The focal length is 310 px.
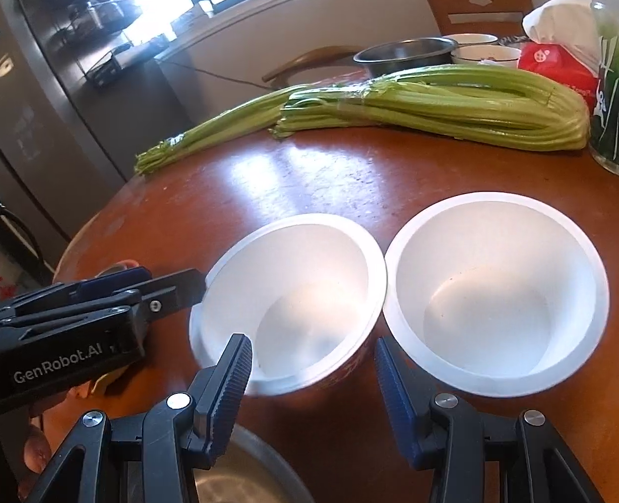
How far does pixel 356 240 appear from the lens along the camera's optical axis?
0.154 meters

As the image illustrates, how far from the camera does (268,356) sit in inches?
6.87

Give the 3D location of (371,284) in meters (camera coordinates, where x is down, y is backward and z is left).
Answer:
(0.015, -0.133, -0.028)

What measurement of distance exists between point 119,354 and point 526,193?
278mm

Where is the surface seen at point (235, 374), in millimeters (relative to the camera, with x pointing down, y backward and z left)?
(41, -96, 25)

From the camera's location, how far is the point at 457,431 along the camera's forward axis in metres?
0.061

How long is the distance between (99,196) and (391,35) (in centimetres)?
127.0

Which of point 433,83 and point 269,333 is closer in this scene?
point 269,333

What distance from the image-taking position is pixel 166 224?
14.93 inches

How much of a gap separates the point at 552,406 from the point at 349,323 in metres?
0.125

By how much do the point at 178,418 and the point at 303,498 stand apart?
0.204 feet

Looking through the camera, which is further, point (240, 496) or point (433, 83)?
point (433, 83)

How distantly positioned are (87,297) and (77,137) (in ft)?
2.962

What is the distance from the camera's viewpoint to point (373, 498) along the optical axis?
0.361ft

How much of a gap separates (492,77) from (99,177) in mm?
1042

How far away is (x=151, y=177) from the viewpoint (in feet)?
1.852

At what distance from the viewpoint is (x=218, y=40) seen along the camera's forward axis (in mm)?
1056

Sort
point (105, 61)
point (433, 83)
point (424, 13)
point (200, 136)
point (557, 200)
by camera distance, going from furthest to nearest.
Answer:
1. point (424, 13)
2. point (105, 61)
3. point (200, 136)
4. point (433, 83)
5. point (557, 200)

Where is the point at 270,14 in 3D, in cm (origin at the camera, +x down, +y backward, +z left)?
(-97.8, -97.4, 16.6)

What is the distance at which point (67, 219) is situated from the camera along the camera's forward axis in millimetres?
956

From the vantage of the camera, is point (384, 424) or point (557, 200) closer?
point (384, 424)

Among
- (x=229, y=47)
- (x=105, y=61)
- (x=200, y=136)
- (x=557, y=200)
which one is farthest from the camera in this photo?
(x=229, y=47)

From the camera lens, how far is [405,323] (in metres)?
0.116
